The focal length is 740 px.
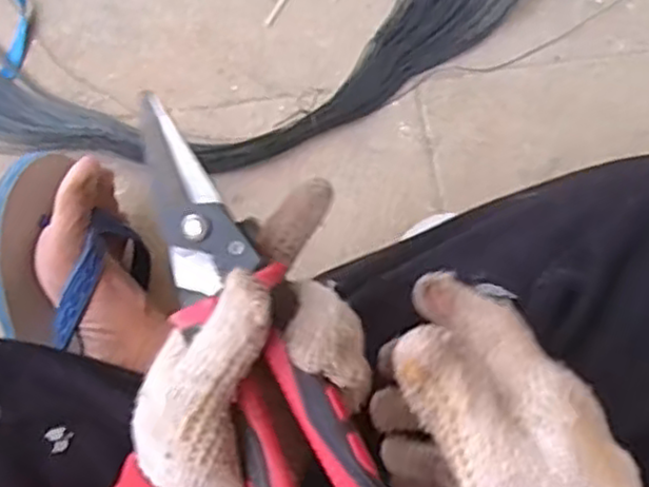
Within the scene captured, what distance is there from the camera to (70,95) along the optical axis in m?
0.643

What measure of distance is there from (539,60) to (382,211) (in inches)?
7.54

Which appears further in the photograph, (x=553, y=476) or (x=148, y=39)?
(x=148, y=39)

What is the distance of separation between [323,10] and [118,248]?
0.901 ft

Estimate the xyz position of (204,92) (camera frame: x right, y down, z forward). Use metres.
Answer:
(-0.103, -0.131, 0.632)

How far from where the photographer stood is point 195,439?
30.4cm

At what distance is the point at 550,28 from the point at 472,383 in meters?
0.450

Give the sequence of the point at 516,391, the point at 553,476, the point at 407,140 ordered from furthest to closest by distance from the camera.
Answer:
the point at 407,140
the point at 516,391
the point at 553,476

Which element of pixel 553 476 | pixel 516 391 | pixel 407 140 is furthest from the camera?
pixel 407 140

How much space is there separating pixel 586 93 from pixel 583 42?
0.048m

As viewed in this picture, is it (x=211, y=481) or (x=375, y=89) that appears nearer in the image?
(x=211, y=481)

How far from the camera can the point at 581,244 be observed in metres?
0.365

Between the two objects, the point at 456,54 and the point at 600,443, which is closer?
the point at 600,443

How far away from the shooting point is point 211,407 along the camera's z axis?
0.997ft

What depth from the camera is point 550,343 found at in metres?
0.364

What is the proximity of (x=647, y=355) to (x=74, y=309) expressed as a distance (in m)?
0.350

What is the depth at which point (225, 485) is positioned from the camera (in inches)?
12.54

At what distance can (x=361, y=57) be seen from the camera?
2.038 feet

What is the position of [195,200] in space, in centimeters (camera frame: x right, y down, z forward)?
(-5.9, -2.0, 33.8)

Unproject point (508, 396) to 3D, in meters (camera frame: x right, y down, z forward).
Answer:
(0.073, 0.060, 0.303)

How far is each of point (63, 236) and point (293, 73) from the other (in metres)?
0.248

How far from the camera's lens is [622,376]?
1.137 ft

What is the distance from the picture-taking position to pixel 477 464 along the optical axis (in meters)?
0.275
